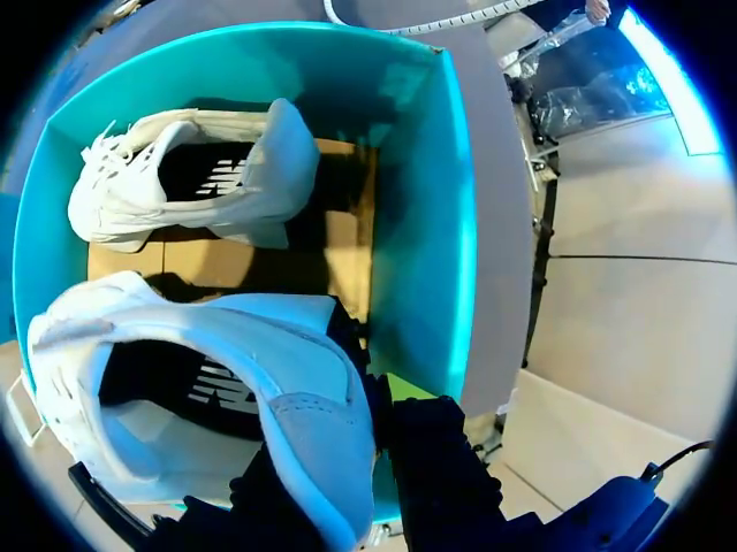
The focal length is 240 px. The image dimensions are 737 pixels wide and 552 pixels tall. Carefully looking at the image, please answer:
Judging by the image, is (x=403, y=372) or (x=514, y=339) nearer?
(x=403, y=372)

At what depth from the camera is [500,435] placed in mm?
1208

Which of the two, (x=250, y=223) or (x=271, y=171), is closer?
(x=271, y=171)

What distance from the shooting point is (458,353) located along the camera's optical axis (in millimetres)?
99

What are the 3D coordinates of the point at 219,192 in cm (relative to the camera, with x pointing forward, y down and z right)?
(15.2, -6.8, -11.2)

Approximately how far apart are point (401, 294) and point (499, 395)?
0.872ft

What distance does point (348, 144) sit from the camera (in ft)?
0.704

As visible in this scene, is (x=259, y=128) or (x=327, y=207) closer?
(x=259, y=128)

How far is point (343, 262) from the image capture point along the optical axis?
221 mm

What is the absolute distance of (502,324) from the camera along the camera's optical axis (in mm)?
279

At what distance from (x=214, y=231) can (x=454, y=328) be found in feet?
0.633

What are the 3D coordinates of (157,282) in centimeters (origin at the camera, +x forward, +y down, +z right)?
(17.7, 0.1, -21.0)

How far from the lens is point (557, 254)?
3.635 ft

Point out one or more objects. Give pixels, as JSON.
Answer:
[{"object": "held sneaker", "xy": [220, 392]}]

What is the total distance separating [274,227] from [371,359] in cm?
14.3

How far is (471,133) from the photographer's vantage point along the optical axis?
0.256 meters

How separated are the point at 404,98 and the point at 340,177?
9.9 centimetres

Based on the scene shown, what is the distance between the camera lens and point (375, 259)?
21.8 centimetres
